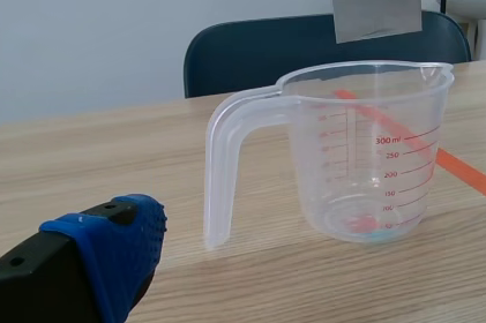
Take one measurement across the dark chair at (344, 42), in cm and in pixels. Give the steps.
Real size: about 42.1 cm
Opposite edges: (184, 63), (460, 27)
Size in pixels = sqrt((460 - 184)^2 + (63 - 27)^2) = 278 px
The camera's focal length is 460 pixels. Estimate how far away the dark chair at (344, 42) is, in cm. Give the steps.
Depth = focal length * real size / size in pixels = 460 * 42.1 / 278 = 69.7 cm
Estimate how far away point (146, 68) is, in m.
1.053
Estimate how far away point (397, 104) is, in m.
0.209
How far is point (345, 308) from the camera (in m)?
0.217
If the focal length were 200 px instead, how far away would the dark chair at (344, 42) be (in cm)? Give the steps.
Depth = focal length * real size / size in pixels = 200 * 42.1 / 278 = 30.3 cm
